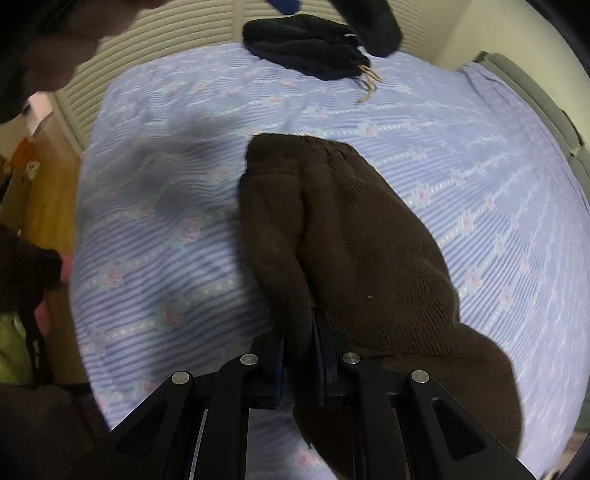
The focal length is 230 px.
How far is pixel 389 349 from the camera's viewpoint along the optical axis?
109 millimetres

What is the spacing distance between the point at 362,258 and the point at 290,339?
60 mm

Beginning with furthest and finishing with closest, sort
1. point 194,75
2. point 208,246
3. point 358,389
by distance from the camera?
point 194,75 > point 208,246 > point 358,389

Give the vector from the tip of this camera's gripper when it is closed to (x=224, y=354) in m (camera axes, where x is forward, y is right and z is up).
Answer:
(0.016, -0.053, -0.035)

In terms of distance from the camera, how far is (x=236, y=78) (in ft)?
0.93

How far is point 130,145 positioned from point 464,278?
1.342 ft

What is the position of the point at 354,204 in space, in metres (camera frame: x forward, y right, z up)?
(0.138, 0.036, 0.031)

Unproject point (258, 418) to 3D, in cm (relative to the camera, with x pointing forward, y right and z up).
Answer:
(13.0, -2.7, -11.7)

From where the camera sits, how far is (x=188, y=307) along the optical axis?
15.4cm

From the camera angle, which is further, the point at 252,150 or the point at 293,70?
the point at 293,70

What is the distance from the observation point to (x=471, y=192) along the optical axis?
0.23 m

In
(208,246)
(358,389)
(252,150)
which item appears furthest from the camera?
(208,246)

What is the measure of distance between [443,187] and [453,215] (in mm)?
39

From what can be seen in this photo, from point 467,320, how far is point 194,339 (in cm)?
24.3

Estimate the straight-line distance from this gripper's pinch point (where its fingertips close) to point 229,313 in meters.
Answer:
0.06

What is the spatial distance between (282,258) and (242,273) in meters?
0.06

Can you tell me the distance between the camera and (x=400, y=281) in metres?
0.12

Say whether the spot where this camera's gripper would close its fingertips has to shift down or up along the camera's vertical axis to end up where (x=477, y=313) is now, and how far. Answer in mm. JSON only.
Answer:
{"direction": "down", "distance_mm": 24}

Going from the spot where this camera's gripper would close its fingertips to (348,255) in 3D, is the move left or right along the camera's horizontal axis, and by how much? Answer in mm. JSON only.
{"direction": "right", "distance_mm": 28}

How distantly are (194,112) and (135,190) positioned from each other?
0.14 m

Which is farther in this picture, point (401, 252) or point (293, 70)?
point (293, 70)

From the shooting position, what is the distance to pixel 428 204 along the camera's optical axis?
8.39 inches

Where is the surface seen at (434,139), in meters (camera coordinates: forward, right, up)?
(0.268, 0.212, 0.175)

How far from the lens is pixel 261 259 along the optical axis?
4.89 inches

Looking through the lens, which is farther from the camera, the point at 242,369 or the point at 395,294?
the point at 395,294

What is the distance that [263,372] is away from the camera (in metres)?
0.07

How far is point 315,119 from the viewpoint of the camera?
24.6 cm
